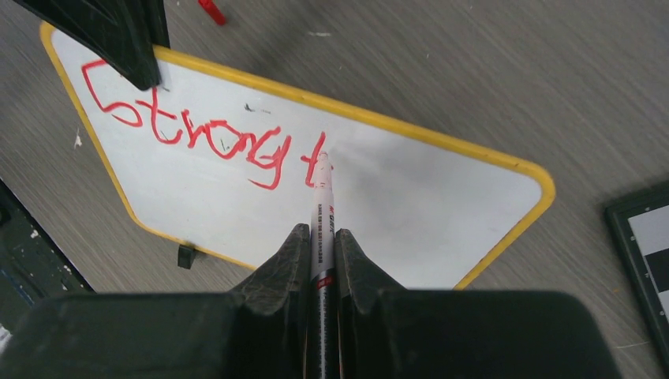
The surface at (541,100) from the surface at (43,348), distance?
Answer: roughly 39.6 cm
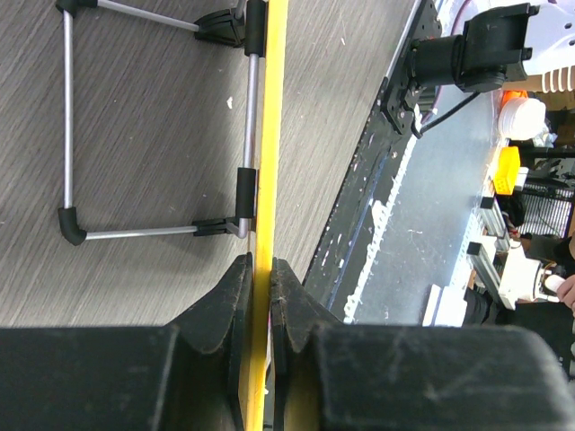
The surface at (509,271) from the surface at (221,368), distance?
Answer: roughly 115.8 cm
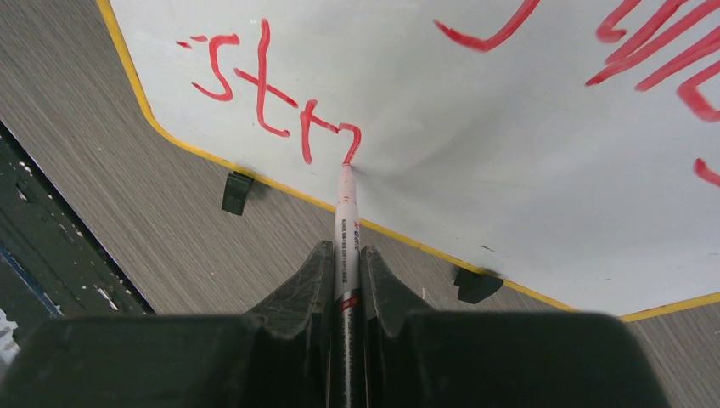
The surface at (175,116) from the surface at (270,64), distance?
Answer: roughly 8.1 cm
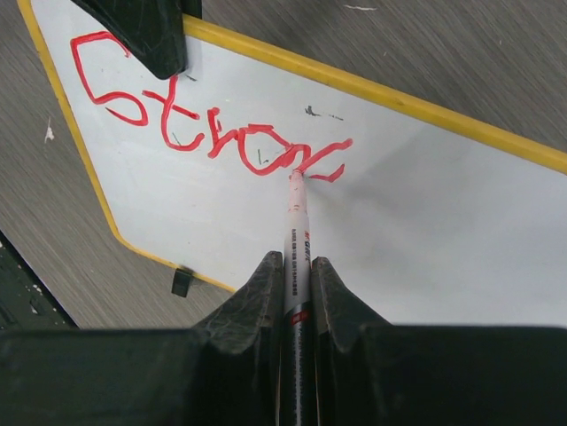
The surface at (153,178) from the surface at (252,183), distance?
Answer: roughly 6.7 cm
